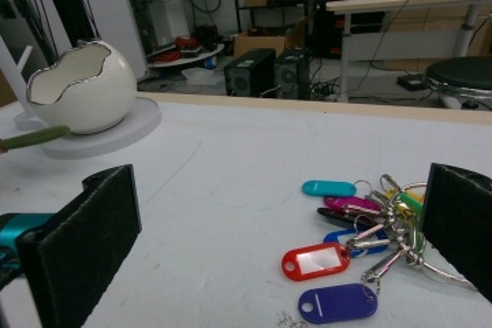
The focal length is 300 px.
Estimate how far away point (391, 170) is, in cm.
28.4
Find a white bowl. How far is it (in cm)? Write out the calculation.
Position in the image: (81, 92)
Edge pixels: (44, 120), (127, 62)
Size in the image = √((127 - 44)² + (120 - 62)²) = 101 px
True size ≈ 12.3 cm
Depth = focal length · true size / size in the image = 300 · 12.3 / 101 = 36.5 cm
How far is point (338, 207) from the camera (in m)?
0.242
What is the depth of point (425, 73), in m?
1.012
